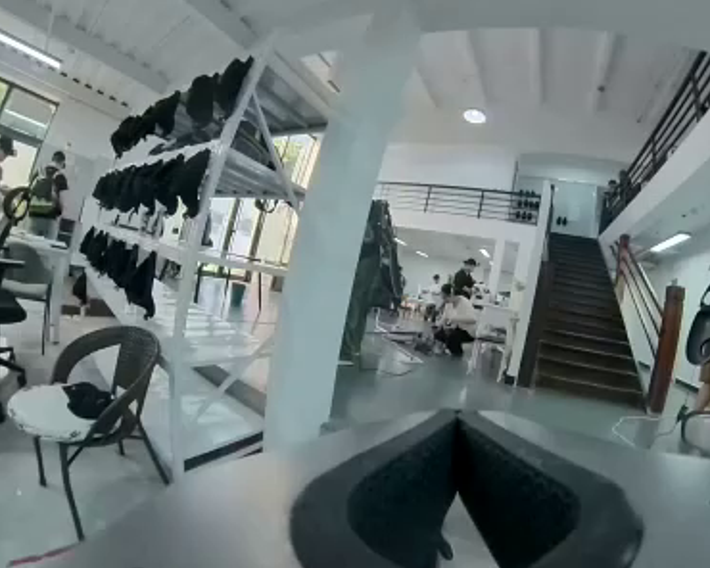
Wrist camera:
Query: So how far away from us is the surface at x=620, y=66 in this picture, in m? Roughly is fine. Answer in a sentence.
Result: The depth is 3.2m.
Query: Could you estimate how far the surface at x=442, y=221 is from the camera, in m? Roughly is fine. Answer in a sentence.
Result: I'd say 6.9m.
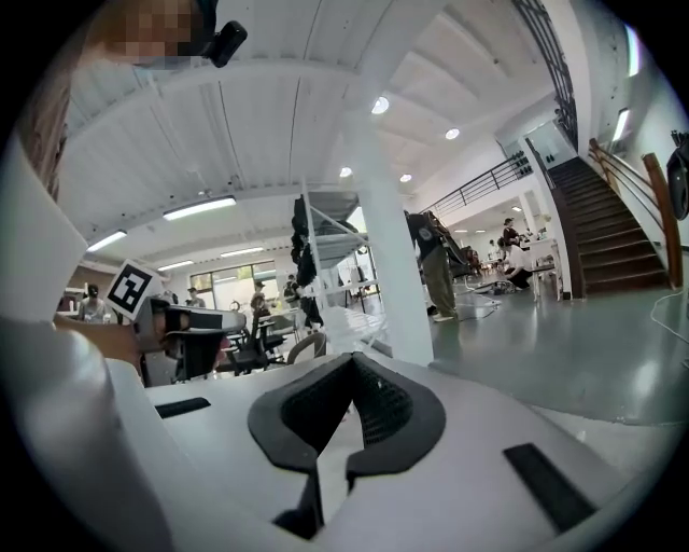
Query: So how far away from us is the surface at x=470, y=212 in this picture, in m? Roughly is fine. Answer in a sentence.
Result: The depth is 5.2m.
Query: Could you estimate how far the surface at x=306, y=207 is from the camera, in m? Roughly is fine. Answer in a sentence.
Result: I'd say 1.1m.
